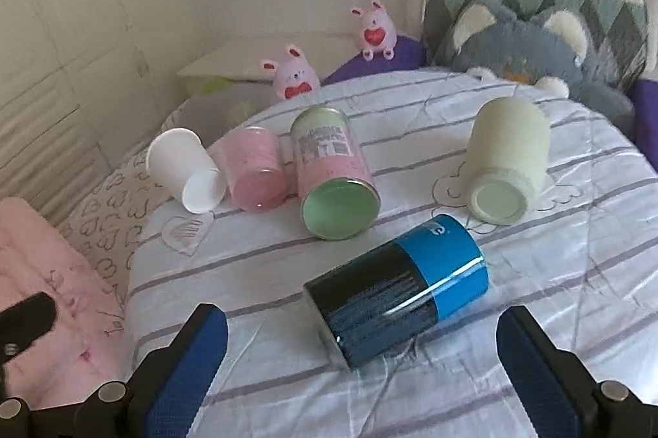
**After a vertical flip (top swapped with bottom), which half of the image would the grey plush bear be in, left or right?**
right

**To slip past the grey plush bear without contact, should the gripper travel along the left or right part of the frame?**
left

